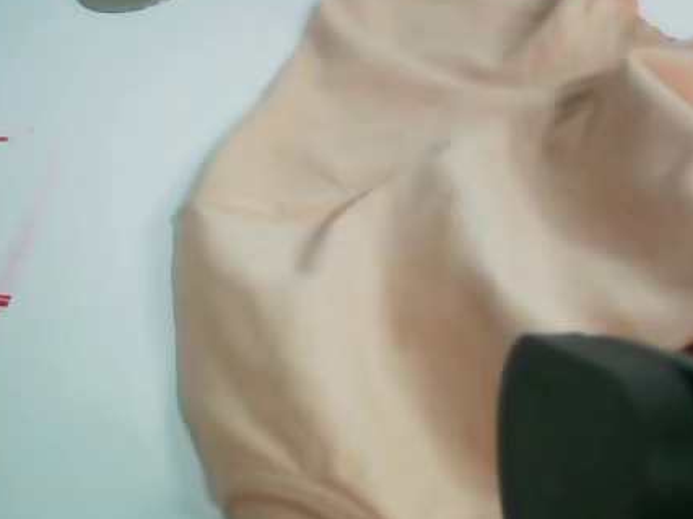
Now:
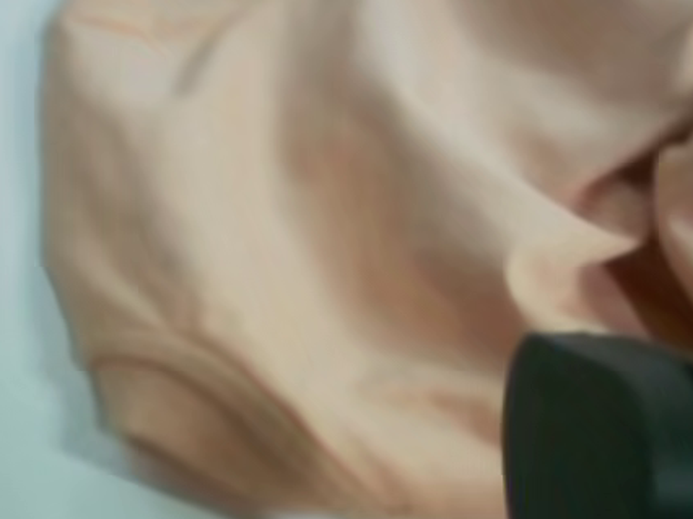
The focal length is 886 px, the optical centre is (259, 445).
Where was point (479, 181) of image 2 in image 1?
hidden
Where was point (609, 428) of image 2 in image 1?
on the gripper
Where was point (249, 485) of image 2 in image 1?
out of view
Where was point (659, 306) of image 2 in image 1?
out of view
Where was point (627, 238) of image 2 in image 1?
out of view
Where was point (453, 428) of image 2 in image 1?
out of view
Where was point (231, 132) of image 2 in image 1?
[348, 306]
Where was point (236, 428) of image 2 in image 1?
out of view
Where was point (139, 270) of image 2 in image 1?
[272, 422]
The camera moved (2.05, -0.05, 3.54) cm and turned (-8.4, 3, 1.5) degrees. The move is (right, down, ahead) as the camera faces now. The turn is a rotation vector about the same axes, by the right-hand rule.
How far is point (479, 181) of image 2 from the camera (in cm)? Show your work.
Same point in image 1: hidden, so can't triangulate
Estimated depth ≈ 20.7 cm
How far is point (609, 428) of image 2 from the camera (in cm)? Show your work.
Same point in image 1: it moves with the camera, so can't triangulate
Estimated depth ≈ 8.1 cm
